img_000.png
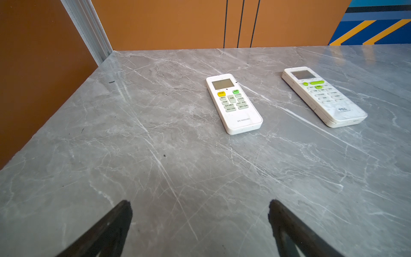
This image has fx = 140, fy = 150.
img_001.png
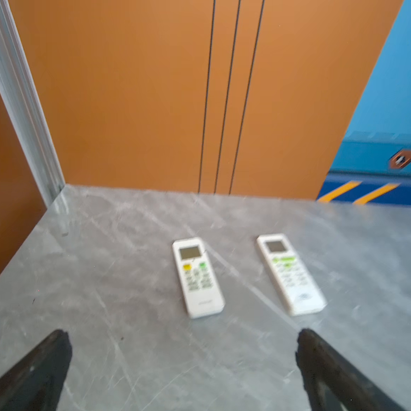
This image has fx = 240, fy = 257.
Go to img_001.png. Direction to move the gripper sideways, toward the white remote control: right.
